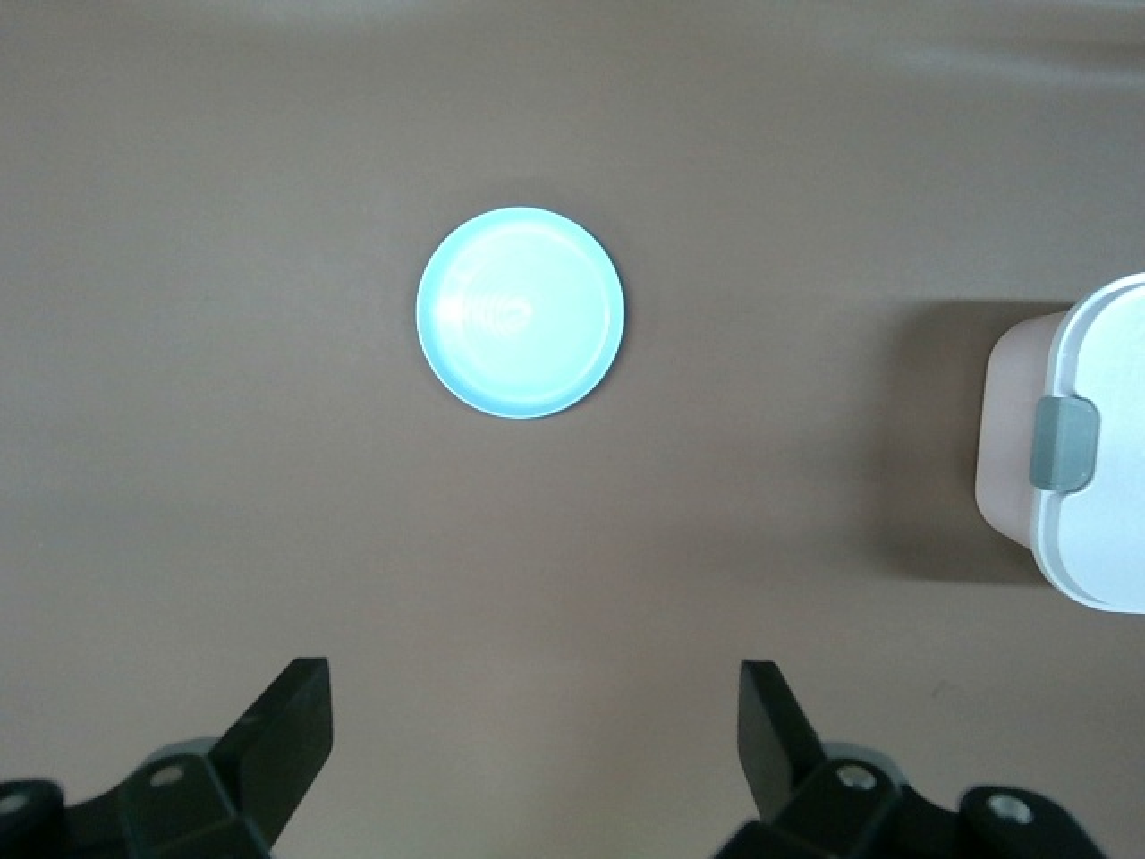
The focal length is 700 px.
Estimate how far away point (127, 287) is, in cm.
65.0
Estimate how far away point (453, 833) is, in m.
0.697
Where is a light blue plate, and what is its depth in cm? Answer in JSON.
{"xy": [523, 312], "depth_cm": 62.7}
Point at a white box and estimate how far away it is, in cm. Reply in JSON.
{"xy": [1097, 469], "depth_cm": 47.3}
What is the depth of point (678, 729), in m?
0.672
